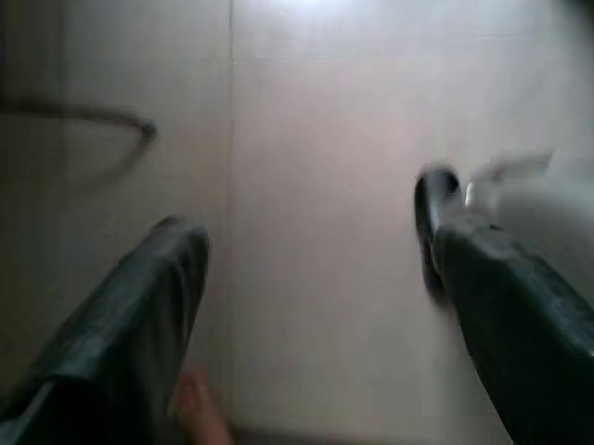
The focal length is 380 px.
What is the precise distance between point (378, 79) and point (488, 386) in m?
0.621

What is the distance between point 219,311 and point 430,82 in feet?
1.784

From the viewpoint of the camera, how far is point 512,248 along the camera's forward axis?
7.7cm

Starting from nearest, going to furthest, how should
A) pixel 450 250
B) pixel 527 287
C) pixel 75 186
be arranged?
pixel 527 287, pixel 450 250, pixel 75 186

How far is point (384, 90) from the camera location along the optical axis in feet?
2.069

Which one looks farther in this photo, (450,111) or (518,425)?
(450,111)

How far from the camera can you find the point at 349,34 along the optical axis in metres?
0.639

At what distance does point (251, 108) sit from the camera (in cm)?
67.4

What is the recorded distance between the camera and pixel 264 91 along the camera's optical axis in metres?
0.669

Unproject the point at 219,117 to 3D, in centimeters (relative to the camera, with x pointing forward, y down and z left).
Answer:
(68.5, -18.6, 14.6)

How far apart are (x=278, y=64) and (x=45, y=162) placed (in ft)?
1.934

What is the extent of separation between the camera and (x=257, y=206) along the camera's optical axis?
2.216 feet

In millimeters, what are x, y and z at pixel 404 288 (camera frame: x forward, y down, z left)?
(631, 117, -176)

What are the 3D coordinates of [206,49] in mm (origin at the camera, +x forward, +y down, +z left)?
(687, -311, 171)

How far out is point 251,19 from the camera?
2.194 feet

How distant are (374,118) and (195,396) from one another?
0.599m

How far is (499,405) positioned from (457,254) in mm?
32

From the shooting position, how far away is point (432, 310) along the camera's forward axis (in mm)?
622

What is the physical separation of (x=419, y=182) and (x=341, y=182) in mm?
129

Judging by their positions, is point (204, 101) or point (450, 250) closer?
point (450, 250)

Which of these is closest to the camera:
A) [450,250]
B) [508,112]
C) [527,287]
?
[527,287]

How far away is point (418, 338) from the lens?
0.629 m

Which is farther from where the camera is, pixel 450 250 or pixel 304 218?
pixel 304 218
